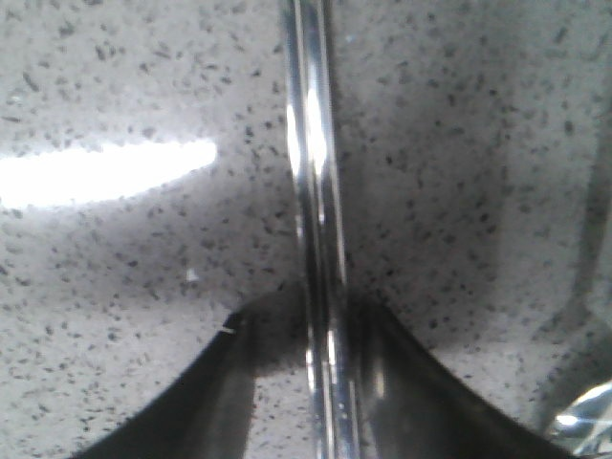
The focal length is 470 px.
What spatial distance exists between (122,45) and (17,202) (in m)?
0.043

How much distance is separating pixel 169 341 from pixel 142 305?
12 mm

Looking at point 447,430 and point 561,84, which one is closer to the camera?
point 447,430

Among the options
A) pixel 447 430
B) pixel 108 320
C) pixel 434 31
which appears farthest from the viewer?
pixel 108 320

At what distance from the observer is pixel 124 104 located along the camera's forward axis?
101 mm

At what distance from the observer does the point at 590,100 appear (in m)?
0.107

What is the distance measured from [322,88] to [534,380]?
0.102 m

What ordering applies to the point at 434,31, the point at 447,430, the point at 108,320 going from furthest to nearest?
the point at 108,320 → the point at 434,31 → the point at 447,430

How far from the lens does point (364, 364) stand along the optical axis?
109mm

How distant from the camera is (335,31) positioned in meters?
0.098

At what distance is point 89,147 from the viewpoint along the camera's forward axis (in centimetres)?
10.4

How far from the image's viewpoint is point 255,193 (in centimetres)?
11.0

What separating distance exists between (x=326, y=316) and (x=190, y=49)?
0.072 meters

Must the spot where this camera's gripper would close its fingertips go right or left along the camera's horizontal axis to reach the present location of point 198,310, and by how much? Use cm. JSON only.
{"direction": "left", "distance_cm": 3.0}

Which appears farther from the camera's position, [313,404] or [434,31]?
[313,404]

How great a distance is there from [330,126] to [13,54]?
66 millimetres

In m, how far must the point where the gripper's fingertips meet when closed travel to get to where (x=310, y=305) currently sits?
0.011

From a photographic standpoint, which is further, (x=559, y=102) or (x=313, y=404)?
(x=313, y=404)

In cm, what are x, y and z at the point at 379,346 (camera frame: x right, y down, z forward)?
(1.5, 2.6, 9.4)

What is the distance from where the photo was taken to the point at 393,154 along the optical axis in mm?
109

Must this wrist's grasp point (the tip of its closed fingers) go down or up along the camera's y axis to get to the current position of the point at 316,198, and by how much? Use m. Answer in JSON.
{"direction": "up", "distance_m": 0.037}

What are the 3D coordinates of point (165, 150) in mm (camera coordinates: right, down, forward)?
(-30, -15, 105)

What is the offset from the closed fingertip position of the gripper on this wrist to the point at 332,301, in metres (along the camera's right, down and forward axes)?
(0.005, -0.010, 0.005)

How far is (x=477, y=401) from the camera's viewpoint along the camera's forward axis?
75 mm

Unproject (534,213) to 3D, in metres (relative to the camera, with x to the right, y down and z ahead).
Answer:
(0.057, -0.001, 0.116)

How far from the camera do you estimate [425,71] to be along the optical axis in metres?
0.102
